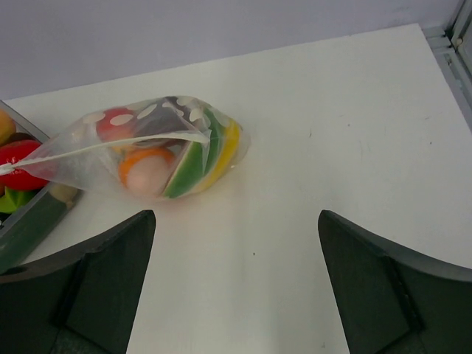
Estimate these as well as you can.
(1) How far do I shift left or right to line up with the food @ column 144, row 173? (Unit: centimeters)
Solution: Estimate: 11.1 cm to the left.
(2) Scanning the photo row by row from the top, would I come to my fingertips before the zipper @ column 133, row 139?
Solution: No.
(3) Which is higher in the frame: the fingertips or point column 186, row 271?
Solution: The fingertips are higher in the frame.
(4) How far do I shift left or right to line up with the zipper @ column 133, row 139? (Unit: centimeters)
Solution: Estimate: 12.4 cm to the left.
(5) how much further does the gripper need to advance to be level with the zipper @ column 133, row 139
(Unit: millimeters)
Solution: About 179 mm.
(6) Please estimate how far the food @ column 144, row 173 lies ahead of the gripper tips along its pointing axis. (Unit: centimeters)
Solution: The food @ column 144, row 173 is 14.8 cm ahead.
